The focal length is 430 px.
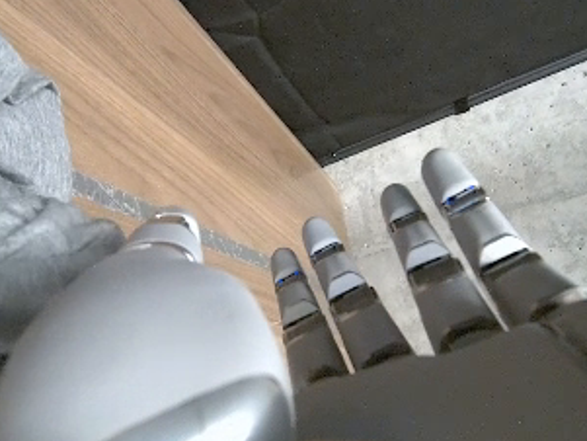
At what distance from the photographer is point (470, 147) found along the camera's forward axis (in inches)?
35.91

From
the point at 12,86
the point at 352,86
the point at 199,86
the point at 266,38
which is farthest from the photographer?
the point at 352,86

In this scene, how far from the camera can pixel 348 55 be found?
615mm

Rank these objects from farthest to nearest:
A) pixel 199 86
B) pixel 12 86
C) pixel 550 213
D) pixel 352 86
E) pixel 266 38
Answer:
pixel 550 213 → pixel 352 86 → pixel 266 38 → pixel 199 86 → pixel 12 86

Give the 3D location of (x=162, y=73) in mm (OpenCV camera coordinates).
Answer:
(-127, -129, 420)

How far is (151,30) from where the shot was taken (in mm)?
419

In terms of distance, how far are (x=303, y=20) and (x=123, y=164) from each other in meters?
0.31

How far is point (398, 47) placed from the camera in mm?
617

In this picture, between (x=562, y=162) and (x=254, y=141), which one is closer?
(x=254, y=141)

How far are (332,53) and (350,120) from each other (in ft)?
0.58

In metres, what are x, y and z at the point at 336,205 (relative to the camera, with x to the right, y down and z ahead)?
(0.088, -0.026, 0.936)

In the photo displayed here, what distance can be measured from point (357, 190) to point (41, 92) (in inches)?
31.86

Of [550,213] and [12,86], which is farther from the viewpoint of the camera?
[550,213]

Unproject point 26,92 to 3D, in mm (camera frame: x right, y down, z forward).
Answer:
(-142, -62, 227)

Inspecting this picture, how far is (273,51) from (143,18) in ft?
0.69

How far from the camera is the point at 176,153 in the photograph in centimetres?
40.3

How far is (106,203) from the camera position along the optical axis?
298 millimetres

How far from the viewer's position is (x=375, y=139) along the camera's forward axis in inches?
33.83

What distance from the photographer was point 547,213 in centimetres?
85.7

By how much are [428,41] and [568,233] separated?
46.9cm

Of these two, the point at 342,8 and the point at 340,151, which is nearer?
the point at 342,8

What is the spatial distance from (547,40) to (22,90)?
0.69 m

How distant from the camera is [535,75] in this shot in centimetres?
73.7
